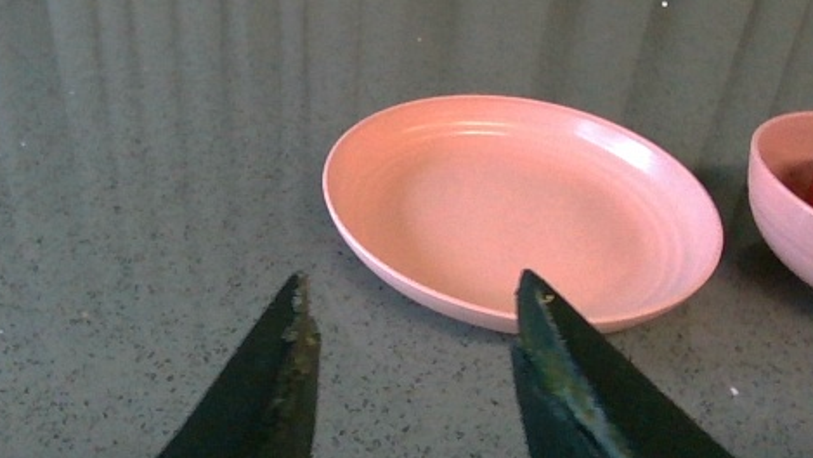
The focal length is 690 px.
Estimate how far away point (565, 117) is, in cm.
42.2
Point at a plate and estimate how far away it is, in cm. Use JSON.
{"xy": [455, 193], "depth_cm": 38.8}
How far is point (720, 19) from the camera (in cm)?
66.4
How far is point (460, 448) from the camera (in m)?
0.253
